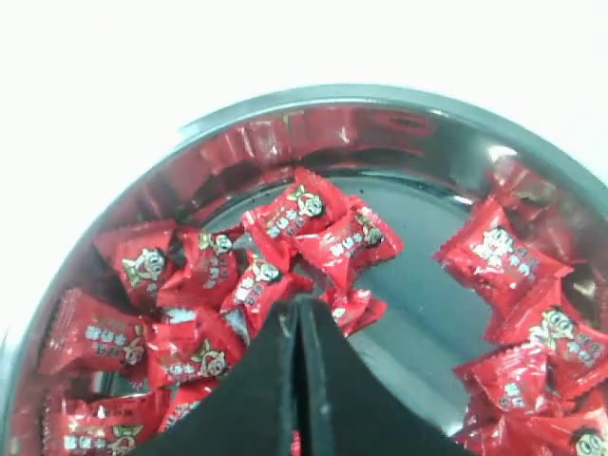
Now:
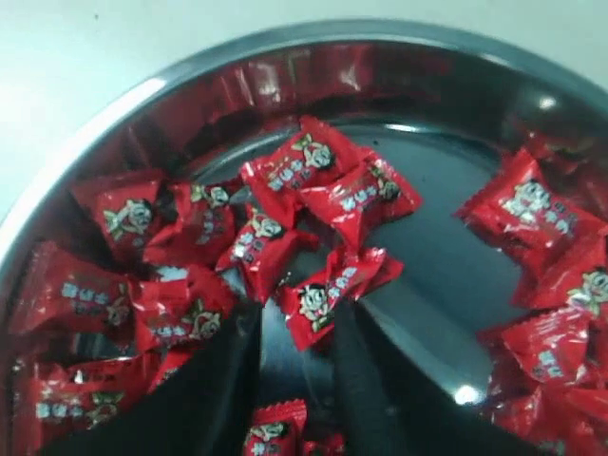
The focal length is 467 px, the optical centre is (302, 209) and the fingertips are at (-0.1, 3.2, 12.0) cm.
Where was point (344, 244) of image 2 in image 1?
[334, 287]
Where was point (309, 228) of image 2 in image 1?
[303, 271]
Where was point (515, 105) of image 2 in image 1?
[482, 159]
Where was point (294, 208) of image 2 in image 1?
[289, 253]
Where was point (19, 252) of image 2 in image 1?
[51, 298]
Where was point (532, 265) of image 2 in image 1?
[500, 304]
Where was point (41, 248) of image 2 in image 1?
[69, 294]
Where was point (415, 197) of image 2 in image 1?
[397, 242]
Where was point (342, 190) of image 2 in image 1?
[332, 237]
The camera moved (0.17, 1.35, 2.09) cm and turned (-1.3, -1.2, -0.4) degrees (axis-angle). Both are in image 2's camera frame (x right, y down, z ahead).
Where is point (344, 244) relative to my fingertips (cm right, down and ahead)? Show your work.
Match in image 1: (334, 287)
Lens distortion: small
Without the rotation = (334, 287) rotated by (1.3, 1.2, 0.4) degrees = (343, 277)
Disparity in y = 277 − 244 = 33 px
Pixels from centre = 277 − 209 = 68 px
Depth = (focal length × move down − pixels from centre × move ahead) / disparity = (467 × 1.35 − 68 × 2.09) / 33 = (630.45 − 142.12) / 33 = 488.33 / 33 = 14.8 cm
Right of the camera = (x − centre x) × depth / focal length = (344 − 302) × 14.8 / 467 = 1.3 cm
Down from the camera = (y − centre y) × depth / focal length = (244 − 209) × 14.8 / 467 = 1.1 cm
Offset = (right, down, depth) − fingertips = (1.3, 1.1, 14.8) − (-0.1, 3.2, 12.0) = (1.4, -2.1, 2.8) cm
Would the fingertips close on that exact spot? no
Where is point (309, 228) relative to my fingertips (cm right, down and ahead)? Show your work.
Match in image 1: (303, 271)
Lens distortion: small
Without the rotation = (303, 271) rotated by (1.3, 1.2, 0.4) degrees = (312, 260)
Disparity in y = 260 − 228 = 32 px
Pixels from centre = 260 − 209 = 51 px
Depth = (focal length × move down − pixels from centre × move ahead) / disparity = (467 × 1.35 − 51 × 2.09) / 32 = (630.45 − 106.59) / 32 = 523.86 / 32 = 16.4 cm
Right of the camera = (x − centre x) × depth / focal length = (309 − 302) × 16.4 / 467 = 0.2 cm
Down from the camera = (y − centre y) × depth / focal length = (228 − 209) × 16.4 / 467 = 0.7 cm
Offset = (right, down, depth) − fingertips = (0.2, 0.7, 16.4) − (-0.1, 3.2, 12.0) = (0.3, -2.5, 4.4) cm
Would the fingertips close on that exact spot? no
